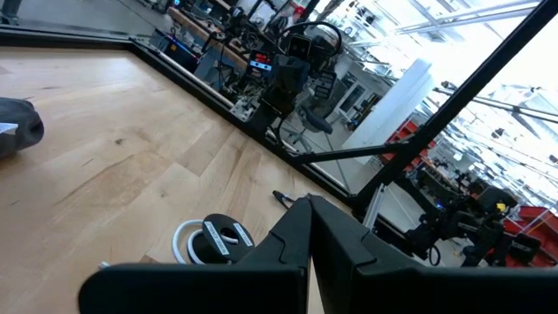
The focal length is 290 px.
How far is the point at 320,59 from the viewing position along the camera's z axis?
0.574 metres

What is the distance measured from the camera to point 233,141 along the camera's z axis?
658mm

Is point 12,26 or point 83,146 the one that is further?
point 12,26

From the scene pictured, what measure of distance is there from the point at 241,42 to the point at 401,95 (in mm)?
2851

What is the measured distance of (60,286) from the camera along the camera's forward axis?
8.18 inches

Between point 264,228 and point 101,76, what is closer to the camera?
point 264,228

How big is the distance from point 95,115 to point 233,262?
29.4cm

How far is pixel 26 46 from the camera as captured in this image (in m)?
0.460

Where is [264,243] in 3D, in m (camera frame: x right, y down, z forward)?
(-0.003, 0.021, 0.069)

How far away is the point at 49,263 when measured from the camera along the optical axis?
216 mm

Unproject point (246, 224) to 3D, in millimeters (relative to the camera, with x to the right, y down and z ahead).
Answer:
(-48, 98, 417)

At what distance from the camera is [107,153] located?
1.174 ft

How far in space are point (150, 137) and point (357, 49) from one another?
17.113 ft

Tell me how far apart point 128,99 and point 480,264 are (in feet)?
2.817

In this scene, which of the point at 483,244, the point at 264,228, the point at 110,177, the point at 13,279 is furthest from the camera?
the point at 483,244

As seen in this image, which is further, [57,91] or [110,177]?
[57,91]

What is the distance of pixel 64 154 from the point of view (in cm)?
31.3

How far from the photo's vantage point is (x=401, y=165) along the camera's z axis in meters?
0.777

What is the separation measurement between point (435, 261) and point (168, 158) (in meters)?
0.895

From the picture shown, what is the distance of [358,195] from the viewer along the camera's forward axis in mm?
795

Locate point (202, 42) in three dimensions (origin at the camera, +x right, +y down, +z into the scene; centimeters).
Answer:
(-57.7, -85.4, 214.2)

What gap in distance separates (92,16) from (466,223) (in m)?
3.445

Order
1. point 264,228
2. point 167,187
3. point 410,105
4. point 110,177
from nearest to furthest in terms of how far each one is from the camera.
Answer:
point 110,177, point 167,187, point 264,228, point 410,105
